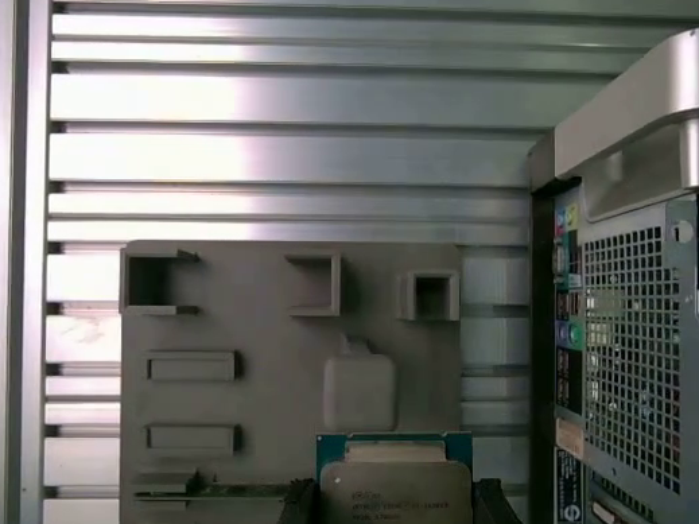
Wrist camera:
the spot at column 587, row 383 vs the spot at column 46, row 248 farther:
the spot at column 46, row 248
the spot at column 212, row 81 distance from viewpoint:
36 centimeters
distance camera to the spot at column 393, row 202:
35 centimeters
